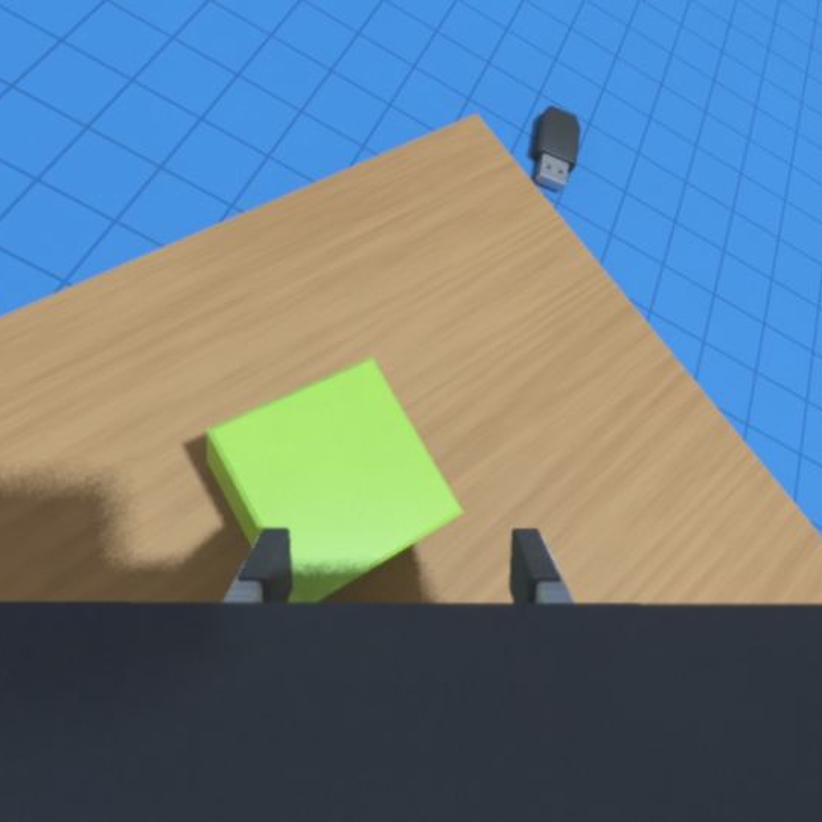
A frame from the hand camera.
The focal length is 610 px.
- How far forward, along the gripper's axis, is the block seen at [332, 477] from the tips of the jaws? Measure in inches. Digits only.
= 0.7
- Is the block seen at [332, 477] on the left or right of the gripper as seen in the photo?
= left
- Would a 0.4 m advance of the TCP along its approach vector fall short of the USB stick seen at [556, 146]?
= No.
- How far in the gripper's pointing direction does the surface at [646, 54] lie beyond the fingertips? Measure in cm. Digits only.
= 21.6
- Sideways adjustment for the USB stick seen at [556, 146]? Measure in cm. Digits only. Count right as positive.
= 6.3
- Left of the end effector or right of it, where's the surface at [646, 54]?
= right
